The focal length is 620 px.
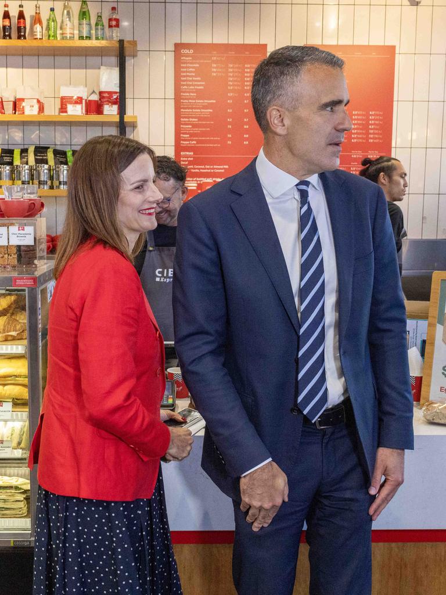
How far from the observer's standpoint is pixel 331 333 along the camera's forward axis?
1.46 metres

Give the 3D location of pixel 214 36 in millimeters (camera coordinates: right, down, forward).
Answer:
(-64, -1970, 4684)

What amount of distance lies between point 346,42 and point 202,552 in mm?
3982

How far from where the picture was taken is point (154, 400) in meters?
1.53

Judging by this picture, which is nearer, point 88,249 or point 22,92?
point 88,249

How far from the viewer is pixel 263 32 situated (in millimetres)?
4711

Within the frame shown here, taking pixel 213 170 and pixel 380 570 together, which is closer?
pixel 380 570

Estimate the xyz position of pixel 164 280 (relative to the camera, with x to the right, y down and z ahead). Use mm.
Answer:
(-275, -78, 2924)

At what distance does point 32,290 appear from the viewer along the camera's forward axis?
221 centimetres

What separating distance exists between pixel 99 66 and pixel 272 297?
392 centimetres

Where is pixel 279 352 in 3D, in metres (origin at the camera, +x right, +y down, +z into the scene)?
(0.13, 0.12, 1.39)

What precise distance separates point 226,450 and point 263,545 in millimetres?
304

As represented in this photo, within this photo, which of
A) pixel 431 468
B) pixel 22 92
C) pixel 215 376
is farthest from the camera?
pixel 22 92

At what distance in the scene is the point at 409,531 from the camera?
205cm

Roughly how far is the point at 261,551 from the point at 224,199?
84 centimetres

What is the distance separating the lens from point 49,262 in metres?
2.53

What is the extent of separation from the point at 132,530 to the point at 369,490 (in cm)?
57

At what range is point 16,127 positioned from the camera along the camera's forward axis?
477cm

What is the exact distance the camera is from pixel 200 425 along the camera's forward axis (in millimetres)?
2033

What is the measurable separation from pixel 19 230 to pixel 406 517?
1.66 metres

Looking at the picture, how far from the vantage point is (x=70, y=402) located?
144 centimetres

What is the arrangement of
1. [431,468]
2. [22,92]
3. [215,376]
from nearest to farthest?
1. [215,376]
2. [431,468]
3. [22,92]
